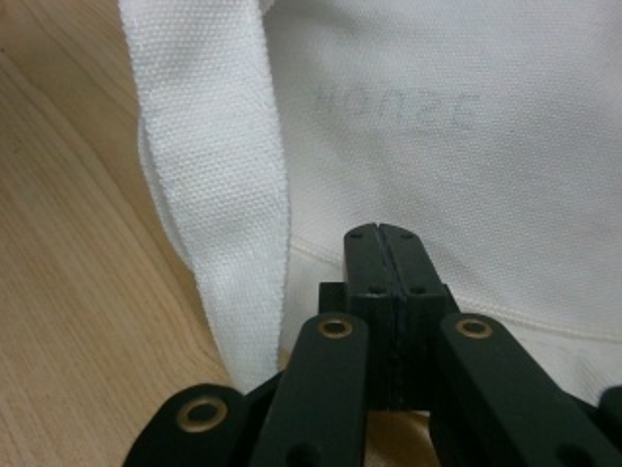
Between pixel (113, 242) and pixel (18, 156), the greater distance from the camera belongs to pixel (18, 156).
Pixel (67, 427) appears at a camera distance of 4.1 in.
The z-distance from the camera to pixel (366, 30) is 5.4 in.
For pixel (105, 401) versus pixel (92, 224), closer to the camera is pixel (105, 401).
